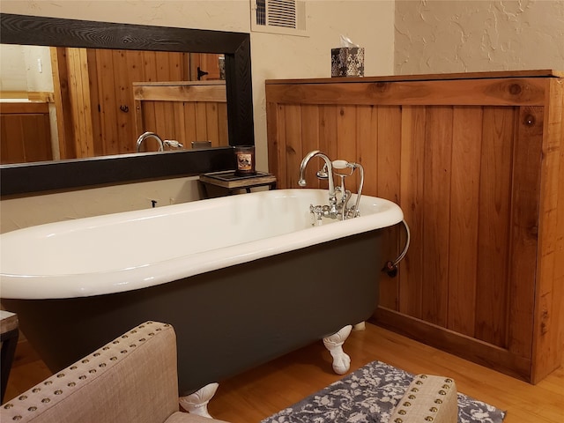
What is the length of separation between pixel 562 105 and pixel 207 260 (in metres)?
1.32

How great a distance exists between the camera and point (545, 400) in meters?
2.08

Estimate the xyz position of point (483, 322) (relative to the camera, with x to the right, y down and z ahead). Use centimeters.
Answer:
(78, 43, 234)

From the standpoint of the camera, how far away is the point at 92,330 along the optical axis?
162cm

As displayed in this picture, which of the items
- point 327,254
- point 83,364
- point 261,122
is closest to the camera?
point 83,364

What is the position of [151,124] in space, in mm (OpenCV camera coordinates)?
(-593, -394, 2721)

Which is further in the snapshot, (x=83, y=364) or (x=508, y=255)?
(x=508, y=255)

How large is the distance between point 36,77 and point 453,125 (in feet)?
5.34

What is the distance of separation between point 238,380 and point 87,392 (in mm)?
1213

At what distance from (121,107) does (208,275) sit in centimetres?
121

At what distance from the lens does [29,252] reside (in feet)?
6.47

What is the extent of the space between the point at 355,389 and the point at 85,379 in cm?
127

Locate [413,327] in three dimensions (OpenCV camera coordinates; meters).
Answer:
(0.57, 0.50, 2.58)

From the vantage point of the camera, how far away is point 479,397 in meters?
2.11

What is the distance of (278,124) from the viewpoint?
3057mm

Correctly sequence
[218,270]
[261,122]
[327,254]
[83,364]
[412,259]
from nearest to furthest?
1. [83,364]
2. [218,270]
3. [327,254]
4. [412,259]
5. [261,122]

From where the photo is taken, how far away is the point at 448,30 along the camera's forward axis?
342cm

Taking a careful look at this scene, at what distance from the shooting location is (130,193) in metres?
2.66

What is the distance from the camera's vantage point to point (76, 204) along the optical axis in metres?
2.51

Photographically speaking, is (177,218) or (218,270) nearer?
(218,270)

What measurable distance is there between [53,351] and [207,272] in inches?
18.9

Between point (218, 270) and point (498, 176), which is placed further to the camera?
point (498, 176)

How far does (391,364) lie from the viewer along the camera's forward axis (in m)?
2.36
